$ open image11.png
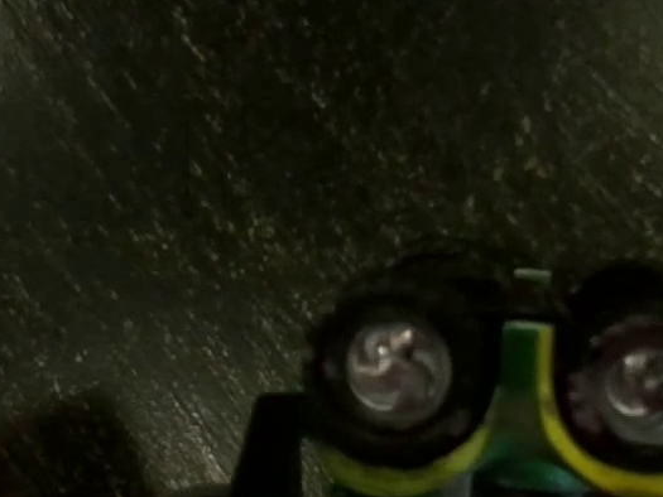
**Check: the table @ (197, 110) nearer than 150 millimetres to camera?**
No.

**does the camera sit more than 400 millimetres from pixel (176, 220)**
No.

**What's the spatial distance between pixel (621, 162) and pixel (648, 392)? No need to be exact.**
Around 78 millimetres.

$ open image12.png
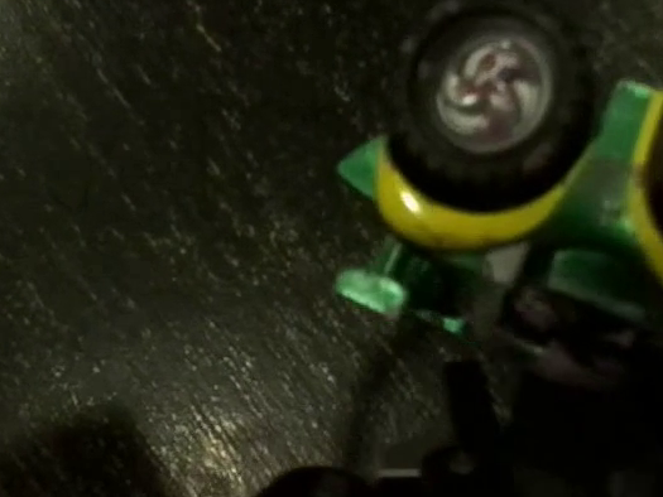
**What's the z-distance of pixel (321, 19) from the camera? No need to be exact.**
Around 209 millimetres.

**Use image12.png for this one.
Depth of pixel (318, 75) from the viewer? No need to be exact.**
Around 207 millimetres.

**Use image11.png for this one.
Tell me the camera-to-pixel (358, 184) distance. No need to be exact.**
Around 213 millimetres.

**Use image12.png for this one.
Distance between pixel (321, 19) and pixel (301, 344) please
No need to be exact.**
Around 72 millimetres.

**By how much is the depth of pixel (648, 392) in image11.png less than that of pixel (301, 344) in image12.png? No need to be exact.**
66 millimetres.

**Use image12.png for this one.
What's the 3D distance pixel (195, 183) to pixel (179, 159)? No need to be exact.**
Around 7 millimetres.

